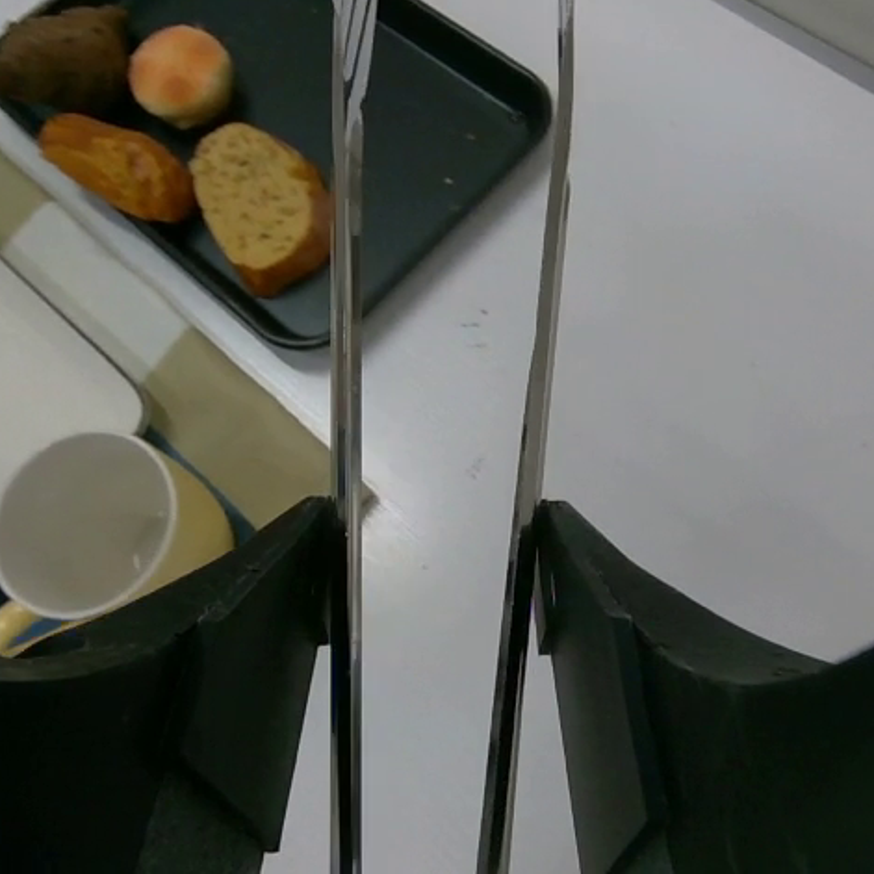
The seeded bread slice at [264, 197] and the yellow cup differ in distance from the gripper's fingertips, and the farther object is the seeded bread slice.
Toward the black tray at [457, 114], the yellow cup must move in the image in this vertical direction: up.
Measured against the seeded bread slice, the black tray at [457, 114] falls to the right in the image.
